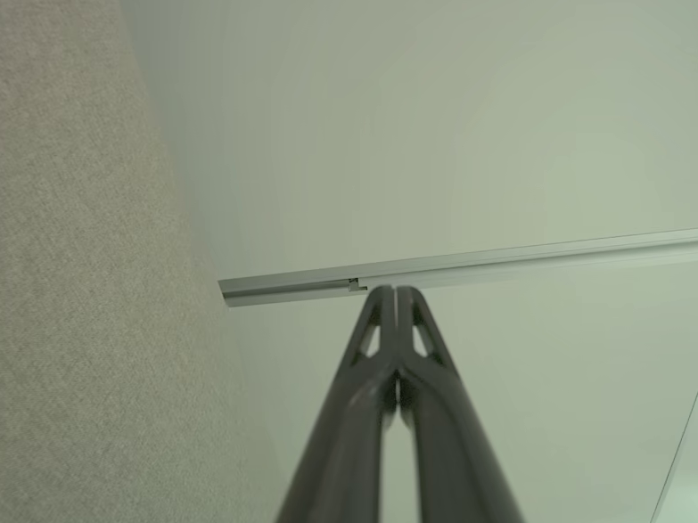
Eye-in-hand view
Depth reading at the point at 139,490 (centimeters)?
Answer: Around 26.2cm.
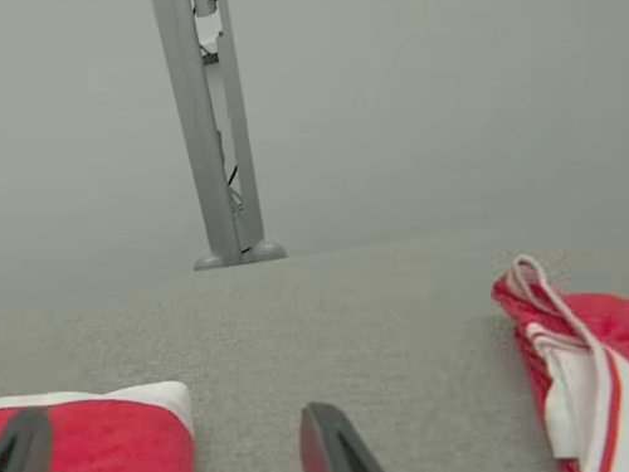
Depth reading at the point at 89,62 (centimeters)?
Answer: Around 61.2cm.
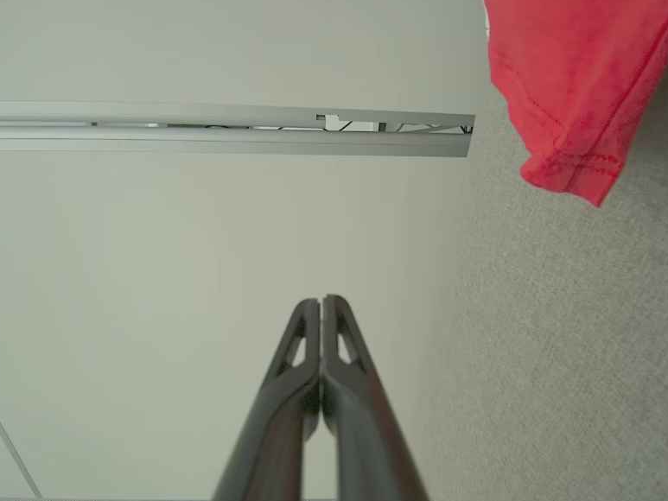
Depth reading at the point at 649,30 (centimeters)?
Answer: Around 10.6cm.
